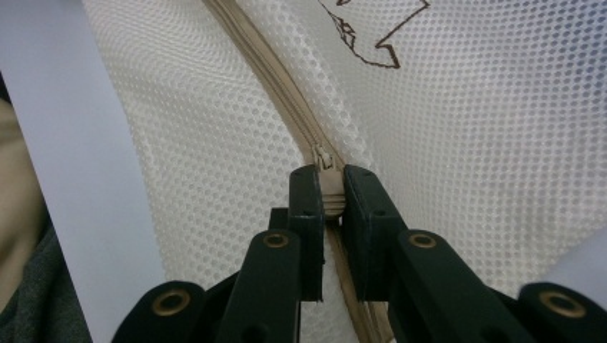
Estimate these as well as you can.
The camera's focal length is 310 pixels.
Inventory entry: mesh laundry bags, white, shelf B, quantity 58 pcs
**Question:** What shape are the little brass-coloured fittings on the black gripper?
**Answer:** They are round, like small rings.

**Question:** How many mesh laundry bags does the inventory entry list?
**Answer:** The entry lists 58 pcs.

**Question:** The zipper seen at (279,79) is how far from the camera? Answer in a sentence.
**Answer:** The zipper seen at (279,79) lies at roughly 11 cm from the camera.

**Question:** What's the distance from my viewpoint to the point at (514,130)? Answer in a sentence.
**Answer:** Looking through the camera, the point at (514,130) is about 15 cm away.

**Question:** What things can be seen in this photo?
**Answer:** White mesh fabric, a beige zipper, black gripper jaws, a white surface

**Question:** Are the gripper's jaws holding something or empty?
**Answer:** Holding the zipper's pull tab

